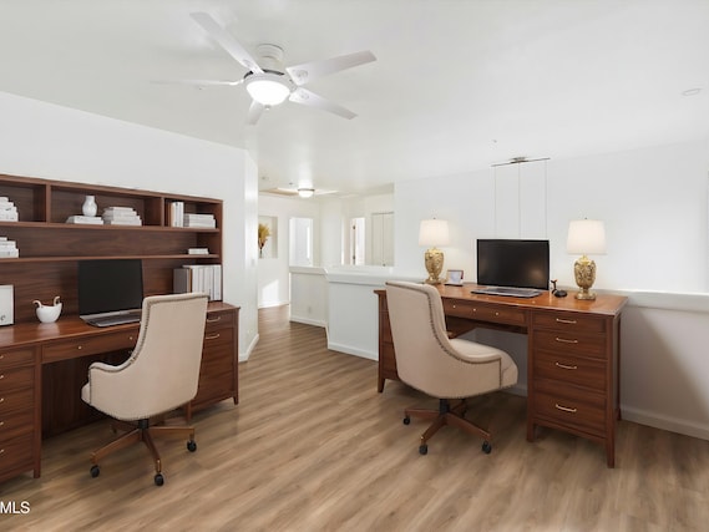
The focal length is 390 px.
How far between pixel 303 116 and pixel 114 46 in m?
1.38

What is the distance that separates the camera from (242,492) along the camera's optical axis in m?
2.09

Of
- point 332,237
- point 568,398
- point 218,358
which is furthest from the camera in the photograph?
point 332,237

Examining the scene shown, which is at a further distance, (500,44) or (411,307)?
(411,307)

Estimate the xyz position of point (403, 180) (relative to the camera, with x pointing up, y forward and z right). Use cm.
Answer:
(126, 575, 70)

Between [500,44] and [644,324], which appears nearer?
[500,44]

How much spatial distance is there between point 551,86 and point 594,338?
161 centimetres

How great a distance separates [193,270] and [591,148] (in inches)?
160

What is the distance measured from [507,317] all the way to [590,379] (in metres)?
0.61

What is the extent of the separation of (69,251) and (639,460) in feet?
13.5

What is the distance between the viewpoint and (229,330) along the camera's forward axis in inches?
122

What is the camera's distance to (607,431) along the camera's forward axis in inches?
95.7

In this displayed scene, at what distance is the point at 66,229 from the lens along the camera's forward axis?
2797 millimetres

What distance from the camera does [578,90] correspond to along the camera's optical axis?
261 cm

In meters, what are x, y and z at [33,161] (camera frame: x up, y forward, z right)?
(0.74, 2.69, -2.29)

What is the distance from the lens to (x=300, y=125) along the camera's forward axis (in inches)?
130

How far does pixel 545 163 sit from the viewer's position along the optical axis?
4.56 metres

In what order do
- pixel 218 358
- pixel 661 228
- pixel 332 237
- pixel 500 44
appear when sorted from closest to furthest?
pixel 500 44
pixel 218 358
pixel 661 228
pixel 332 237

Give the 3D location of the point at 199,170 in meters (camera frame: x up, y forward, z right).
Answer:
(0.94, 3.76, -1.52)

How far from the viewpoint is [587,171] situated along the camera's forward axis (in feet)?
14.2

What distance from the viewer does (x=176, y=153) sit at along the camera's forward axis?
3554mm

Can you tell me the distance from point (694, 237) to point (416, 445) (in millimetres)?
3384

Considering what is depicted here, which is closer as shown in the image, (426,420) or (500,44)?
(500,44)
